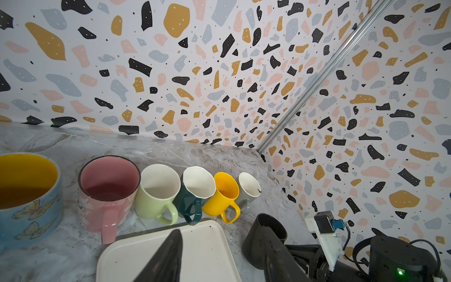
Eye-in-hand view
Using pixel coordinates with the origin at the top-left corner, does the black mug @ x=252, y=252 have a larger x value than the red mug @ x=110, y=175?
1: yes
2: no
-> 1
If this photo were flipped left-to-right, would the black mug @ x=252, y=252 be to the right or left of the red mug @ x=110, y=175?
1: left
2: right
-> 1
